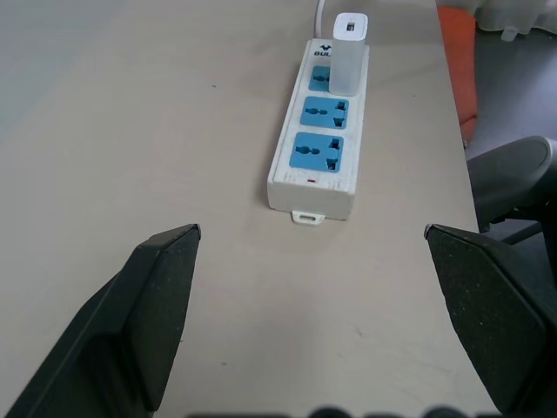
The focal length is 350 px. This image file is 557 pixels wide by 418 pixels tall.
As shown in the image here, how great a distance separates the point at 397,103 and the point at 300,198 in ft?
0.472

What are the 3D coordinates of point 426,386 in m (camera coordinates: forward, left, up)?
(0.178, -0.077, -0.092)

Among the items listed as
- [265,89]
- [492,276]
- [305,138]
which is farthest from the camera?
[265,89]

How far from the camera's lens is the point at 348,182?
215 mm

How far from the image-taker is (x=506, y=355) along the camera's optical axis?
6.6 cm

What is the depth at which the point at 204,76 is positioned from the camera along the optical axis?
327 mm

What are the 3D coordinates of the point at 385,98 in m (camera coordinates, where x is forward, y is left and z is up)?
(0.303, -0.094, 0.099)

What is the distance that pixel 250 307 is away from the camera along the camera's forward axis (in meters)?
0.203

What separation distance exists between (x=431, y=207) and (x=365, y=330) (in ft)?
0.332

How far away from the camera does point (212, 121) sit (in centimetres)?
29.3

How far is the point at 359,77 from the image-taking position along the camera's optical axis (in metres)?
0.266

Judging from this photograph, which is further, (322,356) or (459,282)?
(322,356)

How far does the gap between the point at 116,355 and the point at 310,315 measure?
151mm

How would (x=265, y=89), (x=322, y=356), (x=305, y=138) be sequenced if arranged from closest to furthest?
(x=322, y=356), (x=305, y=138), (x=265, y=89)

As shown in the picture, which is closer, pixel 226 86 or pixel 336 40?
pixel 336 40

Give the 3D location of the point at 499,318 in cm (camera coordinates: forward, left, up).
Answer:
(6.9, -4.5, -2.2)

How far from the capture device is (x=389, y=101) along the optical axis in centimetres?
30.1

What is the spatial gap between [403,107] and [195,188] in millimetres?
189

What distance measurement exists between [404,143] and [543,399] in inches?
9.25

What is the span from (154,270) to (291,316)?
0.142 metres

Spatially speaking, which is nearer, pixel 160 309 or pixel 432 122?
pixel 160 309

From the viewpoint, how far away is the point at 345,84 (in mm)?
252

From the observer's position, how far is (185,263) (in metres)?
0.092
